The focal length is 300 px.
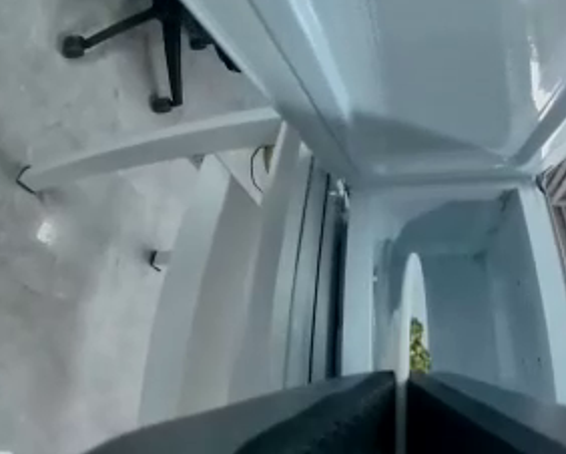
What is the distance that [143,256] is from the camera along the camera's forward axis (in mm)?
1034

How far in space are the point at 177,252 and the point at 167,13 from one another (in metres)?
0.899

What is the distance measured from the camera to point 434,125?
0.200 m

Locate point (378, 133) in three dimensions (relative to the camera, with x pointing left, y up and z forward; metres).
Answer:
(-0.073, 0.076, 0.229)

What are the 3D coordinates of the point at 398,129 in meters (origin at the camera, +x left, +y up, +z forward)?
(-0.085, 0.077, 0.216)

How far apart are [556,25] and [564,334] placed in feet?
0.825

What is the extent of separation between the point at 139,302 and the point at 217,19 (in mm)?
1041

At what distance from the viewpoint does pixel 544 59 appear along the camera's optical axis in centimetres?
10.6

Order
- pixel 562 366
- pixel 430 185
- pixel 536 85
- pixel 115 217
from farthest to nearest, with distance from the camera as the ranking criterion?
pixel 115 217
pixel 430 185
pixel 562 366
pixel 536 85

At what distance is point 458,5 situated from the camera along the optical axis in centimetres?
9.9

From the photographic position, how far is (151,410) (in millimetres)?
344

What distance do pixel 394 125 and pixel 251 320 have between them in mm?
184

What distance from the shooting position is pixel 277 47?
149 millimetres

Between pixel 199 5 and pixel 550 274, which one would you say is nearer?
pixel 199 5

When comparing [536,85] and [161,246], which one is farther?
[161,246]

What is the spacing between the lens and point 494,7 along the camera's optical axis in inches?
3.62

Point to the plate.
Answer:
[410, 318]

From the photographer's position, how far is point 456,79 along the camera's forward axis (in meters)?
0.147
